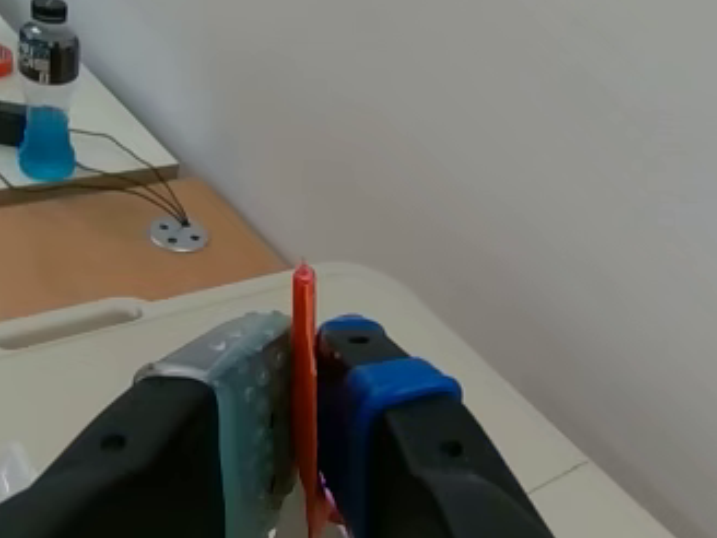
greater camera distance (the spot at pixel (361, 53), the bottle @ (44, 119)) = the bottle @ (44, 119)
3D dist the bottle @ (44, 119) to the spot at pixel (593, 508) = 84.0 cm
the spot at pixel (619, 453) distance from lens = 75.4 cm
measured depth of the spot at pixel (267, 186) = 110.0 cm
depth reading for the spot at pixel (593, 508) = 57.0 cm
